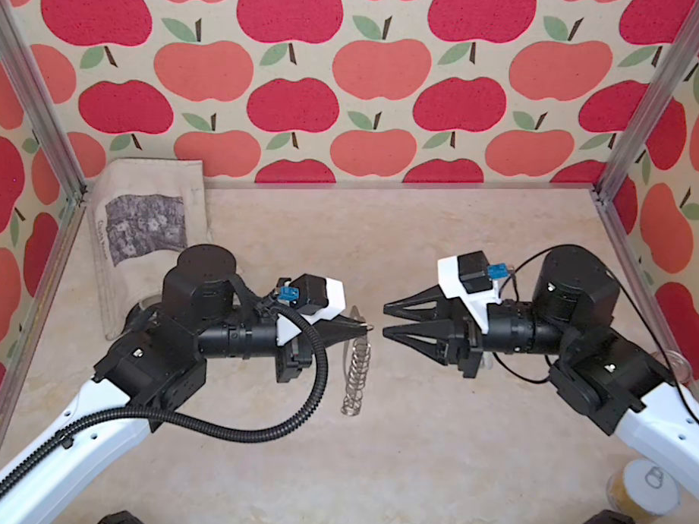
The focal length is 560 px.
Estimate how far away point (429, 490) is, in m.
0.827
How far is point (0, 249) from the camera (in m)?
0.997
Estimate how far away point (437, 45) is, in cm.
103.3
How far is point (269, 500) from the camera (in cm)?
82.8
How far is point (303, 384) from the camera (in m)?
0.938
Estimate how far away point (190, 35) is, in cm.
101.7
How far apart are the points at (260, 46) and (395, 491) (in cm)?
79.4
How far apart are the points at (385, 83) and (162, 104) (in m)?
0.452
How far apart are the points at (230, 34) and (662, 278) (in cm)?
94.1
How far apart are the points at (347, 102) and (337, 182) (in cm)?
21.1
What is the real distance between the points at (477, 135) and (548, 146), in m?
0.163
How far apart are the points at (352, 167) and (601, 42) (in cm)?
53.5
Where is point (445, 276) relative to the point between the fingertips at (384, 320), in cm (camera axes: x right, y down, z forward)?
4.8, -5.5, -8.8
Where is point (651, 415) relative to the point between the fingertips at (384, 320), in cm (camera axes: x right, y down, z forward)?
22.0, 6.5, -13.4
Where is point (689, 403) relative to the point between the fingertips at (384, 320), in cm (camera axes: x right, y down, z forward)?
25.8, 5.6, -12.8
